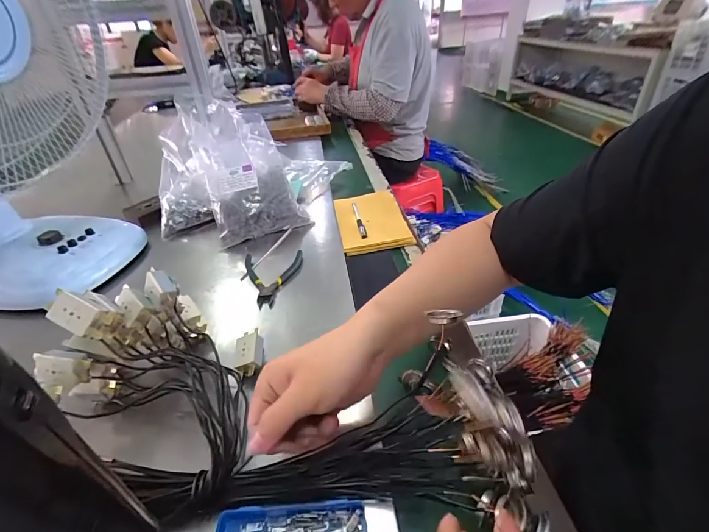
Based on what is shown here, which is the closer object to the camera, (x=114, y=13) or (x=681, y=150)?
(x=681, y=150)

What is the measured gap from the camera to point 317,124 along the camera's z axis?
1211 mm

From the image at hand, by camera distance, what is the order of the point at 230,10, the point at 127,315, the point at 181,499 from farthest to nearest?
1. the point at 230,10
2. the point at 127,315
3. the point at 181,499

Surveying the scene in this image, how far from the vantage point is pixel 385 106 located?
1289 millimetres

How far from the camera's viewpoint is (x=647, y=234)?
0.938 feet

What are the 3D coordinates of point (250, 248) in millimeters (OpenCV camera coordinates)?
(-190, -32, 660)

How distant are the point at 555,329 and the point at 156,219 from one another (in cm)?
106.3

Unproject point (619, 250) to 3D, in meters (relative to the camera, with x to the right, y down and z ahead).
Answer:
(0.221, -0.014, 0.299)

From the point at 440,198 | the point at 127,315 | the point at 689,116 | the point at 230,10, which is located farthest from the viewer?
the point at 230,10

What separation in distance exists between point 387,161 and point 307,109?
1.349ft

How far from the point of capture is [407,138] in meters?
1.480

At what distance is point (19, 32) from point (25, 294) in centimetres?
34.0

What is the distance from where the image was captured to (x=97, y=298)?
35.0cm

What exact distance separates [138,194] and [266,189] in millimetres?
551

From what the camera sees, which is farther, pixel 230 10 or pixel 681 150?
pixel 230 10

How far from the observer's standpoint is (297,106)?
151.7 centimetres

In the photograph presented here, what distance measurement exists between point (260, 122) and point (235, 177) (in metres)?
0.142

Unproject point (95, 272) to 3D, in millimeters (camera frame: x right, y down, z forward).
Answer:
(-406, 10, 566)

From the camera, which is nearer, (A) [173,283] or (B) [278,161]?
(A) [173,283]

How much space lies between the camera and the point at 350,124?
136.3 centimetres

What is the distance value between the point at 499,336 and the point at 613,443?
36.07 inches

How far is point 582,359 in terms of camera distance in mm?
899

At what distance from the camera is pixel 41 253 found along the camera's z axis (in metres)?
0.560
